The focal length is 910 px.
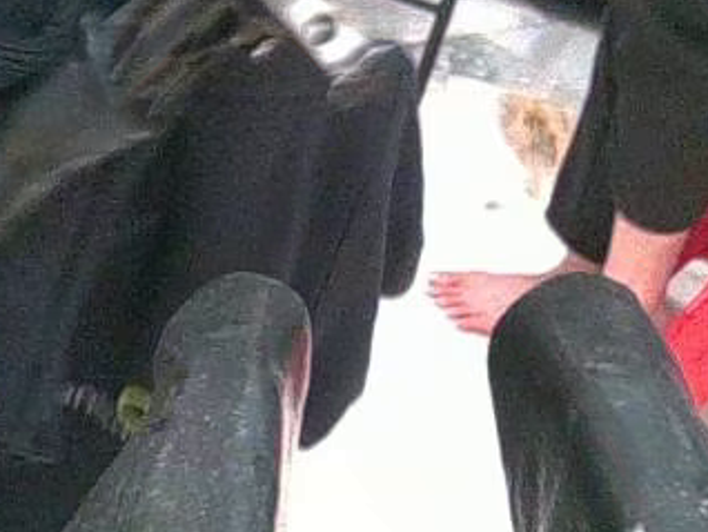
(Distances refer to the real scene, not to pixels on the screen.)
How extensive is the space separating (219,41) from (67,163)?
4.5 centimetres

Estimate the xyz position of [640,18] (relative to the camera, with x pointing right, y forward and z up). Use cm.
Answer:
(23.9, 76.5, 20.6)

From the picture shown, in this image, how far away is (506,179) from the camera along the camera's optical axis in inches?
49.60

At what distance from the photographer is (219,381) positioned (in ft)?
0.24

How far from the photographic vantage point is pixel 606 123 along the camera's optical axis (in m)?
0.87

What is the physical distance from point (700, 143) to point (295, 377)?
767 mm

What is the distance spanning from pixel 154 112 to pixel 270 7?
0.04m

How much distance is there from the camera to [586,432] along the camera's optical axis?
7.2 centimetres

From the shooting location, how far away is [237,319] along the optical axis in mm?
89

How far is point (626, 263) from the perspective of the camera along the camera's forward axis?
878 mm

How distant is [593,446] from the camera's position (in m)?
0.07

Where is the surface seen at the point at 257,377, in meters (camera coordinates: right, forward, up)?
(-0.008, 0.076, -0.009)

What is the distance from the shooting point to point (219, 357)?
7.8 cm

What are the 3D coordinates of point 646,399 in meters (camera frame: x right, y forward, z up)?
(0.024, 0.073, -0.011)

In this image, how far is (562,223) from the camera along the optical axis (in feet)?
3.21
